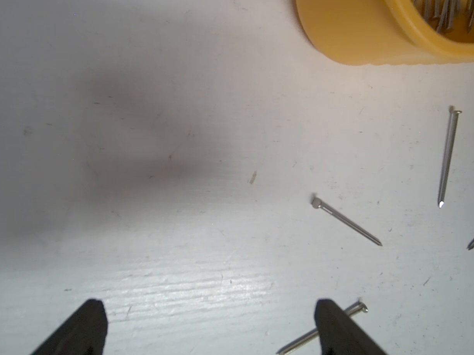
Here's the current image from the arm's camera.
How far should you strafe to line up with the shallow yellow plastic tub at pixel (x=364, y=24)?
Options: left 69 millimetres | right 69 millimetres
right 69 millimetres
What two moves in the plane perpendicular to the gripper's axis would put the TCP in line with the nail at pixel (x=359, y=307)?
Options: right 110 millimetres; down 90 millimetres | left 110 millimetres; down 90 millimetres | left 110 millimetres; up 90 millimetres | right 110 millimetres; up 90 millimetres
right 110 millimetres; down 90 millimetres
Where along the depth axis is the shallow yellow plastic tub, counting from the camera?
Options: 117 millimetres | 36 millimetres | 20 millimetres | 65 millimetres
117 millimetres
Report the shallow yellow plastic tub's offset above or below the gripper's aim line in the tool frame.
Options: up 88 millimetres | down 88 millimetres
up 88 millimetres
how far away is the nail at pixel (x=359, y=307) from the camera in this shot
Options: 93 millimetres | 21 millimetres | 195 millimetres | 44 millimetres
195 millimetres
